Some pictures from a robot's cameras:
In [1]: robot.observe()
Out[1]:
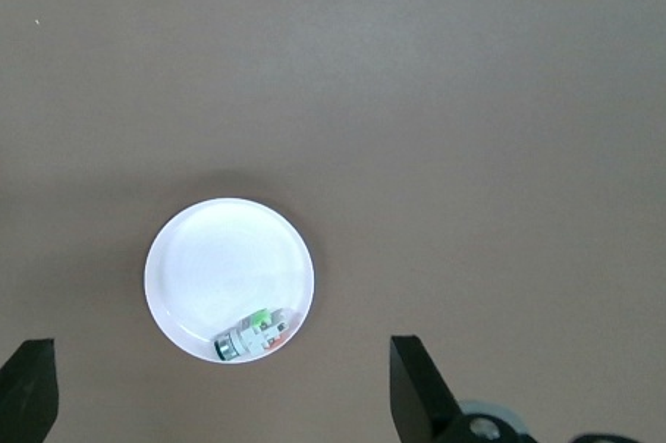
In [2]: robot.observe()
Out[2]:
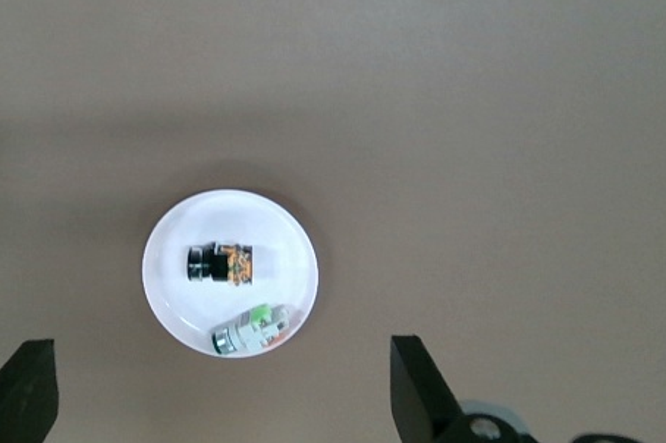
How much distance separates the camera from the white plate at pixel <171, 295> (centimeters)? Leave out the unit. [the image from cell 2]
61.5
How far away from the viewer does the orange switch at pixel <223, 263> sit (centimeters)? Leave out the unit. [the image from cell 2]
57.6
